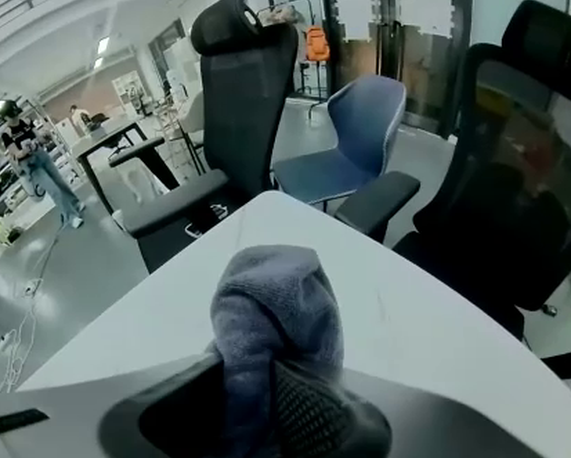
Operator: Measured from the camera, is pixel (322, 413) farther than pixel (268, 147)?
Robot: No.
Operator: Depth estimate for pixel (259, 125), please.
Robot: 22.3 inches.
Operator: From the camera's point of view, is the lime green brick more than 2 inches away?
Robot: Not in frame.
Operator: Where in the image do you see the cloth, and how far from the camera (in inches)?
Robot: (275, 310), 3.4 inches
